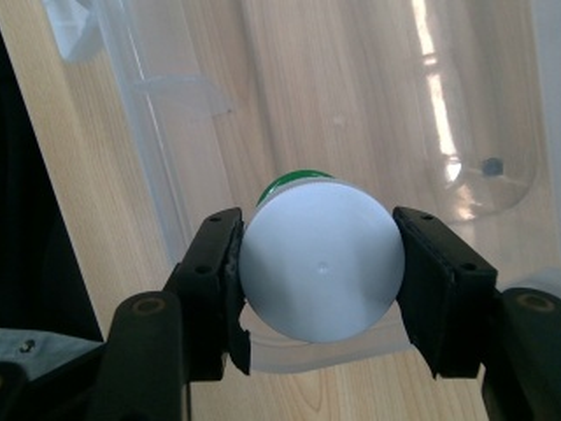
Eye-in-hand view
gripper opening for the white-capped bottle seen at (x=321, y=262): 3.7 cm
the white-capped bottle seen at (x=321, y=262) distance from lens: 8.6 cm
